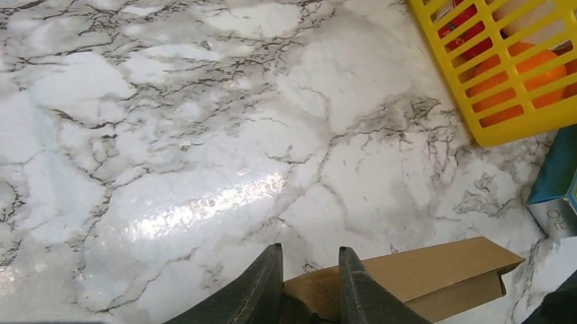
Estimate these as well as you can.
Q1. Quick one: fingertip distance to the partly brown cardboard box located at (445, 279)?
A1. 6.1 centimetres

